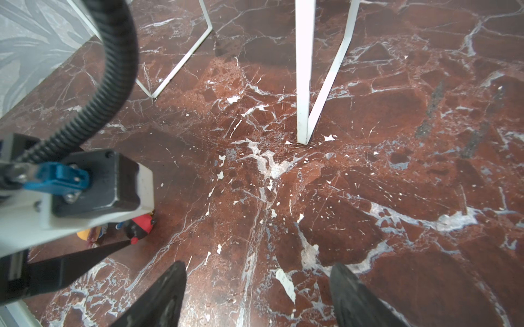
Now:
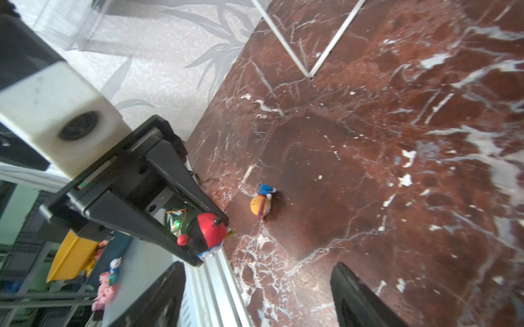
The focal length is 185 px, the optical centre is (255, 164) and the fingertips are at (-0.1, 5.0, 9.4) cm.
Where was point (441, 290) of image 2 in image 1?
[239, 240]
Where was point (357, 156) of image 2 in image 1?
[191, 163]
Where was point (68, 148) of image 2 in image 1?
out of view
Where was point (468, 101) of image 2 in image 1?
[248, 124]
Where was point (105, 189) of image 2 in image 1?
out of view
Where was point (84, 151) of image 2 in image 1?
out of view
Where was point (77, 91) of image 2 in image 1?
out of view
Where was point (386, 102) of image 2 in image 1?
[209, 123]
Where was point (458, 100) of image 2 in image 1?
[244, 124]
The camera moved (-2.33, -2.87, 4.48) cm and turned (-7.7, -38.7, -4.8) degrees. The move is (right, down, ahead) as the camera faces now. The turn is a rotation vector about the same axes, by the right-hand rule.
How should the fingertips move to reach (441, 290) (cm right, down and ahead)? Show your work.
Same point in image 1: (239, 240)
Lens distortion: small
With the camera's turn undone = (239, 240) rotated by (7.7, 38.7, 4.8) degrees = (369, 226)
Disparity in x = 369 - 441 = -72 px
Pixels from centre = 369 - 255 = 114 px
Depth = (focal length × move right - pixels from centre × move ahead) / disparity = (185 × (-2.33) - 114 × 4.48) / (-72) = (-431.05 - 510.72) / (-72) = -941.77 / (-72) = 13.1 cm
Right of the camera ≈ 13.3 cm
Down from the camera ≈ 8.4 cm
Offset = (right, down, depth) - fingertips = (13.3, 8.4, 13.1) - (-0.1, 5.0, 9.4) = (13.4, 3.4, 3.7) cm
Would closing now pinch that exact spot? no
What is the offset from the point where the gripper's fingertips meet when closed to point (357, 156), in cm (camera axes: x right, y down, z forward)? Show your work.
Same point in image 1: (191, 163)
Lens distortion: small
With the camera's turn undone = (191, 163) rotated by (7.7, 38.7, 4.8) degrees = (322, 137)
Disparity in x = 322 - 357 = -35 px
Pixels from centre = 322 - 255 = 67 px
Depth = (focal length × move right - pixels from centre × move ahead) / disparity = (185 × (-2.33) - 67 × 4.48) / (-35) = (-431.05 - 300.16) / (-35) = -731.21 / (-35) = 20.9 cm
Right of the camera = (x - centre x) × depth / focal length = (357 - 255) × 20.9 / 185 = 11.5 cm
Down from the camera = (y - centre y) × depth / focal length = (156 - 164) × 20.9 / 185 = -0.9 cm
Offset = (right, down, depth) - fingertips = (11.5, -0.9, 20.9) - (-0.1, 5.0, 9.4) = (11.6, -5.9, 11.5) cm
Would closing now pinch that exact spot? no
